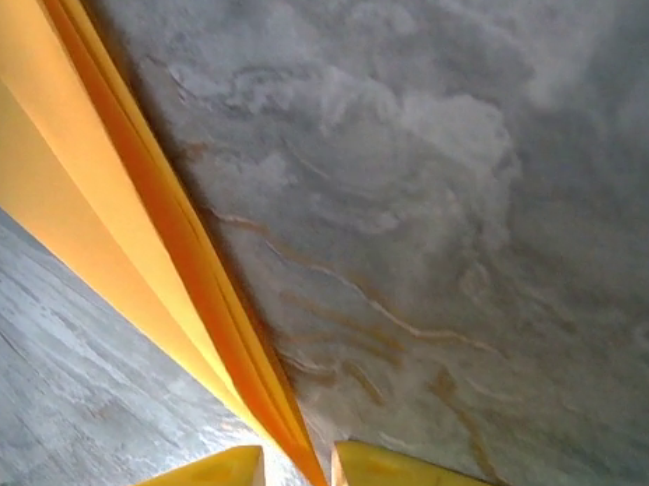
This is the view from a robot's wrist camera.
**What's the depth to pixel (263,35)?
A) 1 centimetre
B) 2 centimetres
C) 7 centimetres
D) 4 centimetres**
C)

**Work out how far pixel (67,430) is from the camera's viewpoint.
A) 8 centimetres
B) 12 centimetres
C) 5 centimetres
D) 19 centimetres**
D)

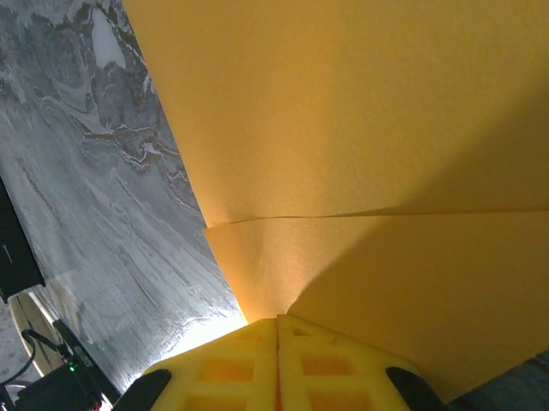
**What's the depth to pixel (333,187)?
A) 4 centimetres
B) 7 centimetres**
B)

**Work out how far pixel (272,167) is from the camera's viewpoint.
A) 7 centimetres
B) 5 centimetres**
A)

